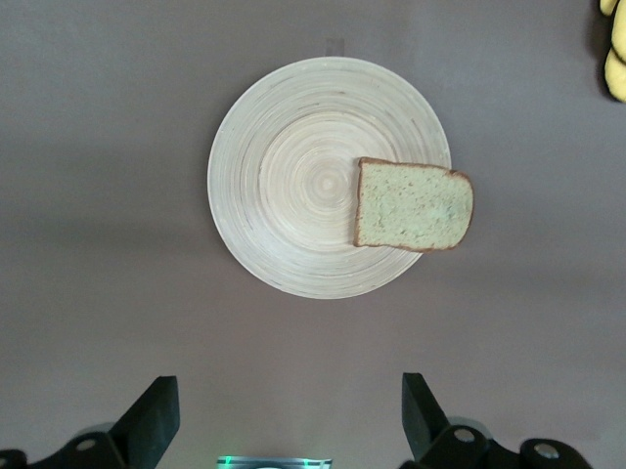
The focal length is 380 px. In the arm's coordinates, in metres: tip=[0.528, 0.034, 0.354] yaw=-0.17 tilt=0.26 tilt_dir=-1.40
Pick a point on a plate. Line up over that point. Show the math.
Plate: at (293, 195)
Spot straight below the gripper: (283, 198)
Error right in the picture ≈ 0.014 m
Error up in the picture ≈ 0.002 m
Picture right, in the arm's axes = (cos(yaw), sin(yaw)) = (cos(-0.17), sin(-0.17)) = (0.986, -0.169)
Picture up, in the arm's axes = (-sin(yaw), cos(yaw)) = (0.169, 0.986)
Move = error right × picture right + error up × picture up = 0.014 × (0.986, -0.169) + 0.002 × (0.169, 0.986) = (0.014, 0.000) m
New position = tip + move = (0.528, 0.034) + (0.014, 0.000) = (0.542, 0.034) m
Distance to move = √(0.014² + 0.000²) = 0.014 m
Lined up already (within 0.02 m)? 0.014 < 0.02, so yes
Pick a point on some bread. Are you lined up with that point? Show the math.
Bread: at (411, 205)
Spot straight below the gripper: (283, 198)
Error right in the picture ≈ 0.160 m
Error up in the picture ≈ -0.007 m
Picture right, in the arm's axes = (cos(yaw), sin(yaw)) = (cos(-0.17), sin(-0.17)) = (0.986, -0.169)
Picture up, in the arm's axes = (-sin(yaw), cos(yaw)) = (0.169, 0.986)
Move = error right × picture right + error up × picture up = 0.160 × (0.986, -0.169) + (-0.007) × (0.169, 0.986) = (0.157, -0.034) m
New position = tip + move = (0.528, 0.034) + (0.157, -0.034) = (0.685, 0.000) m
Distance to move = √(0.157² + (-0.034)²) = 0.161 m
Lined up (within 0.02 m)? 0.161 ≥ 0.02, so no
